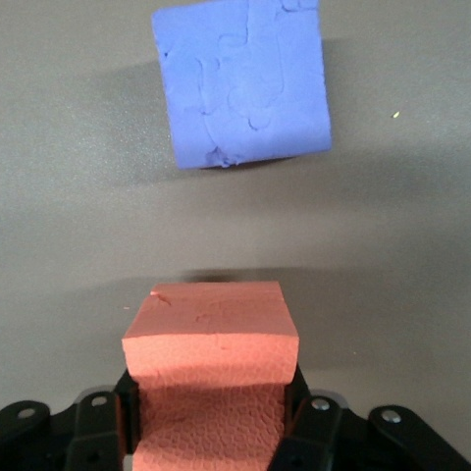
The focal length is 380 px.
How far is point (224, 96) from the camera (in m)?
0.14
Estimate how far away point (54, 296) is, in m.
0.22
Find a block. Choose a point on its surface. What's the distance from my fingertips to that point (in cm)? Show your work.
Where the fingertips would meet: at (216, 383), depth ≈ 16.4 cm
Block: at (242, 69), depth ≈ 14.2 cm
Forward = object depth − fingertip depth = 14.2 − 16.4 = -2.2 cm
Right of the fingertips ≈ 1.1 cm
Down from the fingertips ≈ -12.6 cm
Total distance = √(forward² + right² + down²) = √((-2.2)² + 1.1² + (-12.6)²) = 12.8 cm
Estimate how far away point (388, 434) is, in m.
0.10
